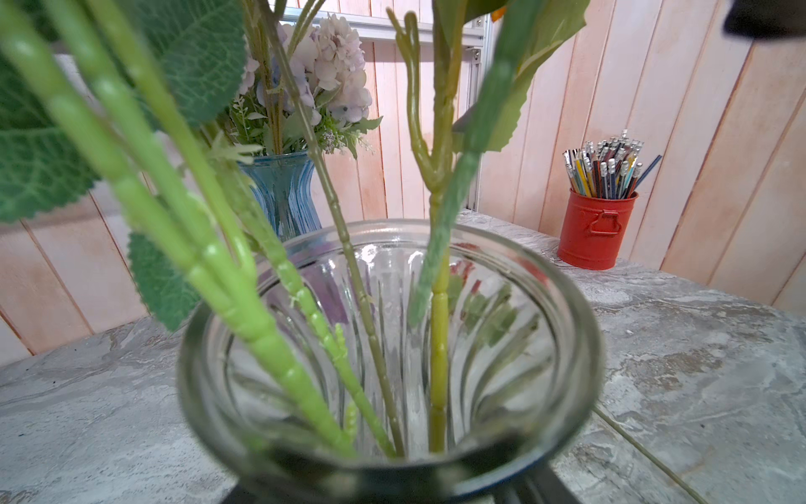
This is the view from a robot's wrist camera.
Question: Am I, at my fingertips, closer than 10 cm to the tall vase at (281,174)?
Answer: no

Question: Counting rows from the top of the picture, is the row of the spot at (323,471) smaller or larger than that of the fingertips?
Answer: larger

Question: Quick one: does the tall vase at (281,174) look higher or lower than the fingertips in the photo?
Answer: higher

